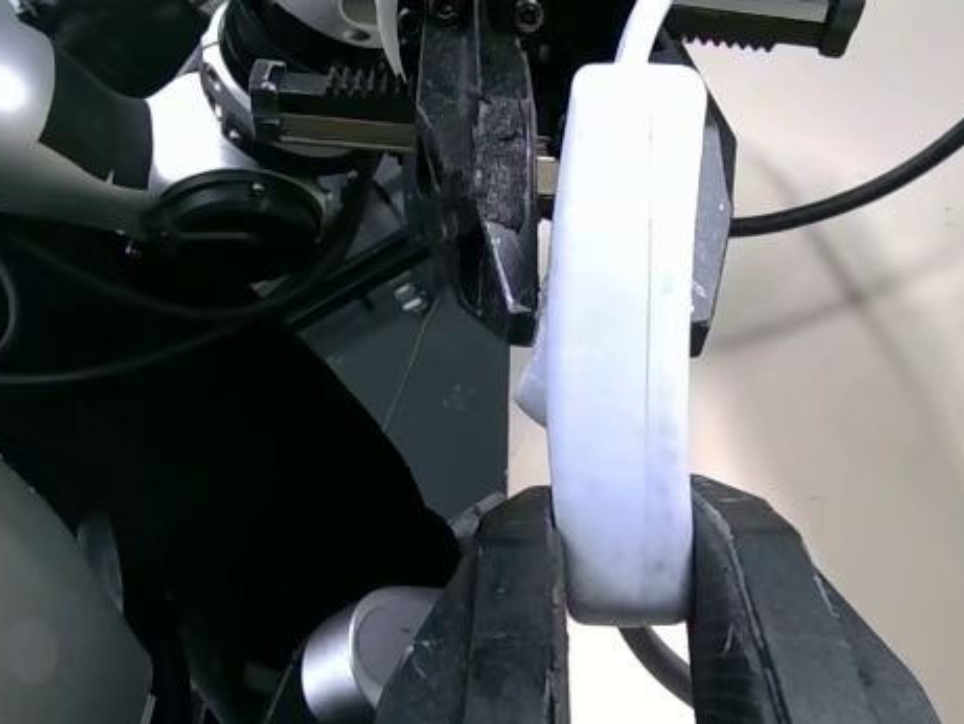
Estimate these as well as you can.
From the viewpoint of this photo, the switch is 8 cm away.
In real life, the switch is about 6 cm long.
